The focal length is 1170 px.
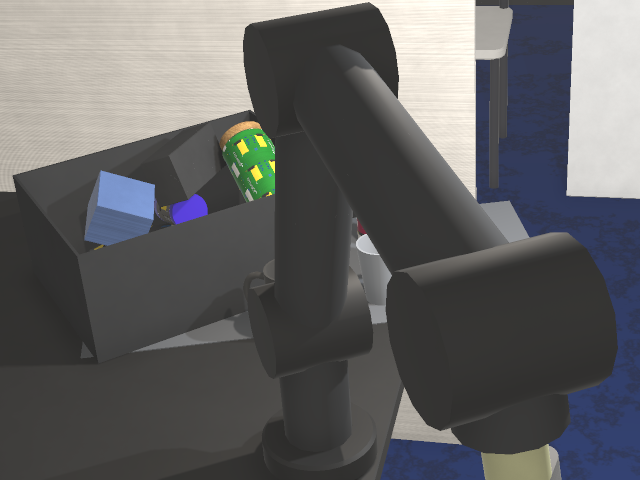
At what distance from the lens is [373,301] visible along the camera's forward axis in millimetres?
1683

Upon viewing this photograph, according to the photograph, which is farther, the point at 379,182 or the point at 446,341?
the point at 379,182

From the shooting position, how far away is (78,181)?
5.928 ft

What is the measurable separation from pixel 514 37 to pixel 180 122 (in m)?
2.794

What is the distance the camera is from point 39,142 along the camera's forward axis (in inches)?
96.62

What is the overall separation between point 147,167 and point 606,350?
1.086 metres

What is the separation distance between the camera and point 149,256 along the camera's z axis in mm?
1574

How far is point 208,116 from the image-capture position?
2.335 meters

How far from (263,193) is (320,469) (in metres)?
0.520

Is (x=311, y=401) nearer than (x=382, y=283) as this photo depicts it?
Yes

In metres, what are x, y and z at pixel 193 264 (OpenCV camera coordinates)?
(-0.175, 0.034, 1.615)

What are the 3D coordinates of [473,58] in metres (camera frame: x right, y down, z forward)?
(0.284, -0.335, 2.154)

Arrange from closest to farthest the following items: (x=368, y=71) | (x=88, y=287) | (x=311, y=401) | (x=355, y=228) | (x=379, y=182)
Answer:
(x=379, y=182), (x=368, y=71), (x=311, y=401), (x=88, y=287), (x=355, y=228)

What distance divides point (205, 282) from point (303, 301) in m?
0.429

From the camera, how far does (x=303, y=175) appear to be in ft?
3.629

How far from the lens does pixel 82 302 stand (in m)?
1.577

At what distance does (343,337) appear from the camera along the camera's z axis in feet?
4.185

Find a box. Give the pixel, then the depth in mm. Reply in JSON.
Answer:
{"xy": [119, 209], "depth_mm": 1614}
